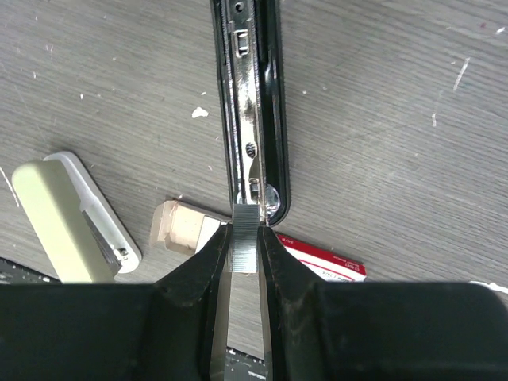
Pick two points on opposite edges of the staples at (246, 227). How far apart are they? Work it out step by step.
Real span ≈ 3.1 cm
Endpoints: (246, 204), (246, 272)
Apparent span = 272 − 204 = 68 px
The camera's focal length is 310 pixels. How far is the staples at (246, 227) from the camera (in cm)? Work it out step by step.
Depth = focal length × real span ÷ apparent span = 310 × 3.1 ÷ 68 = 14.1 cm
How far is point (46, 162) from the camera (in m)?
0.203
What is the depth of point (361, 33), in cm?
17.1
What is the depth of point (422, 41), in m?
0.168
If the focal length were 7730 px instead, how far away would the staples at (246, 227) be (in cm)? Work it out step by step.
Depth = focal length × real span ÷ apparent span = 7730 × 3.1 ÷ 68 = 352.4 cm
